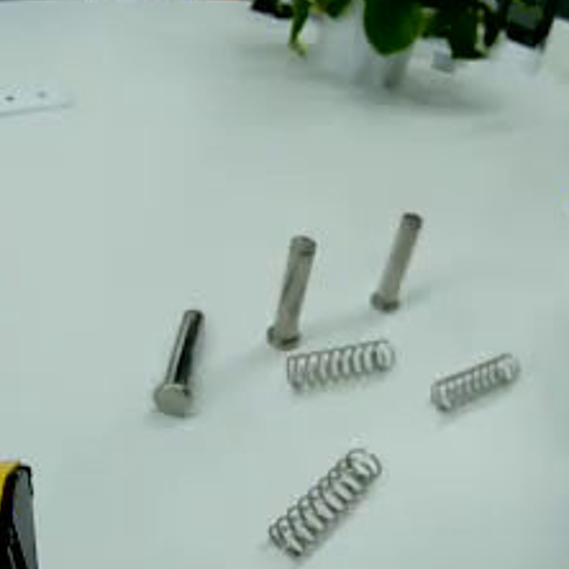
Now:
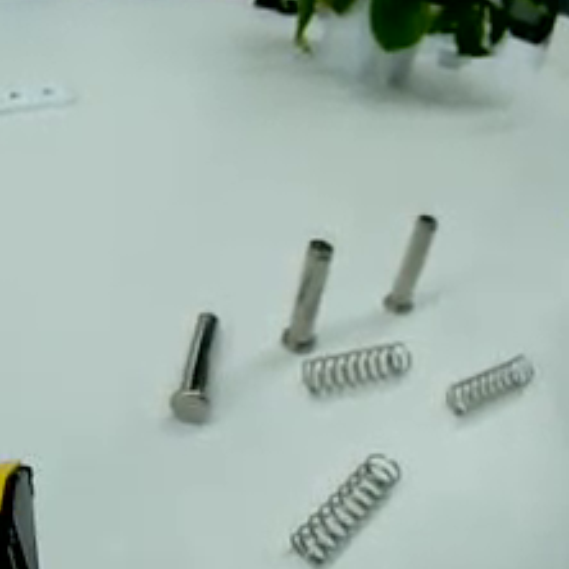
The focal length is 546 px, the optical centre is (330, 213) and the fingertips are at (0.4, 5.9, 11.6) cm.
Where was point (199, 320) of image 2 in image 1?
[185, 316]
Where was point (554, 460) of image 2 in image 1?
[543, 456]
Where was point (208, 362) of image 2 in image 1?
[192, 357]
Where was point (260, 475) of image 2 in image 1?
[242, 468]
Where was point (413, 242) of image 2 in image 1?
[399, 240]
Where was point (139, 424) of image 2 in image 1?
[124, 417]
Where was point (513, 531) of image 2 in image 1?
[497, 527]
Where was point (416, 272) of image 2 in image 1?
[401, 270]
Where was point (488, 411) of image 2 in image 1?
[473, 407]
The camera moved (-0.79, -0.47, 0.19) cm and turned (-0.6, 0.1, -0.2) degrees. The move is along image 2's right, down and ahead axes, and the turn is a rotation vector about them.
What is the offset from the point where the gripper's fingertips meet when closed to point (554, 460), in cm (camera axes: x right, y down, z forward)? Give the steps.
In image 1: (543, 456)
Lens distortion: too large to triangulate
Depth by eye ≈ 23.1 cm
Right of the camera ≈ 11.0 cm
Down from the camera ≈ 12.1 cm
From the fingertips = (right, down, depth) - fingertips = (11.0, 12.1, 23.1) - (0.4, 5.9, 11.6) = (10.6, 6.2, 11.5) cm
If I closed now, would that point be between the fingertips? no
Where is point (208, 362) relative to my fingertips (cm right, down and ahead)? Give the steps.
In image 1: (192, 357)
Lens distortion: too large to triangulate
Depth by eye ≈ 23.2 cm
Right of the camera ≈ -5.4 cm
Down from the camera ≈ 6.6 cm
From the fingertips = (right, down, depth) - fingertips = (-5.4, 6.6, 23.2) - (0.4, 5.9, 11.6) = (-5.8, 0.7, 11.6) cm
If I closed now, would that point be between the fingertips? no
